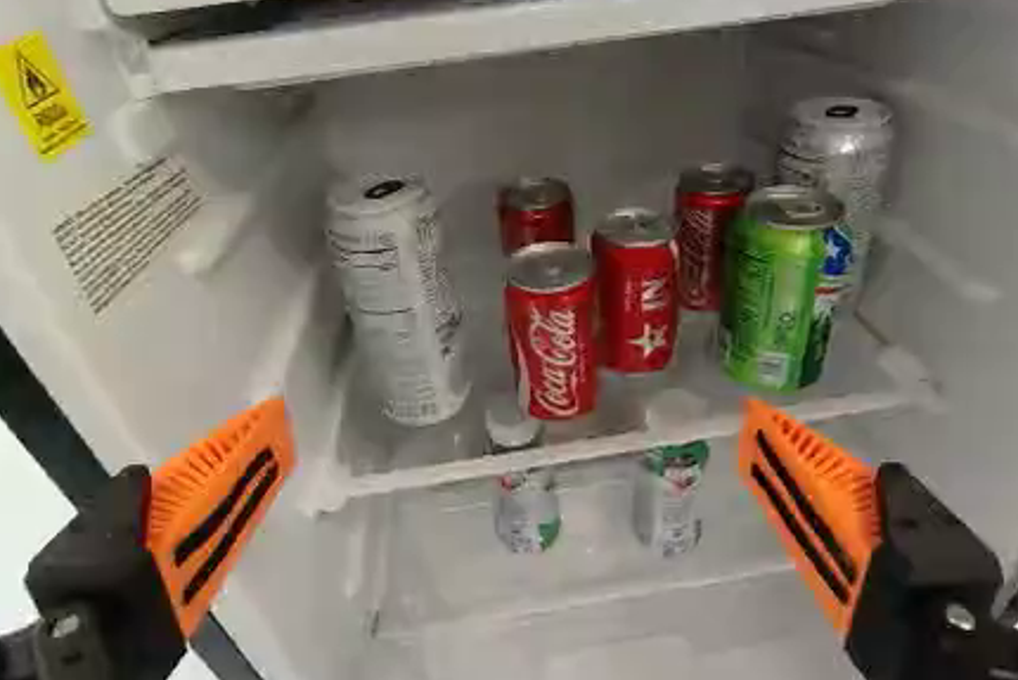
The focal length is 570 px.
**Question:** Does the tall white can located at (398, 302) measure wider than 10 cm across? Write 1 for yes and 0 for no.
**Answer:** 0

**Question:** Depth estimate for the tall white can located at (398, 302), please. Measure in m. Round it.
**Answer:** 0.32 m

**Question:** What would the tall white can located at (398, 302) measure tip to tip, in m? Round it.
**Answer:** 0.15 m

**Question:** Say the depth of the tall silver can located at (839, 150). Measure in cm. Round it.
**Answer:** 33 cm

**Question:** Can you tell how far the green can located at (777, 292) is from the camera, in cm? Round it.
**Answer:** 32 cm

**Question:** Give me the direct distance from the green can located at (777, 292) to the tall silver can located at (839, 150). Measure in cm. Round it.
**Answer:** 9 cm

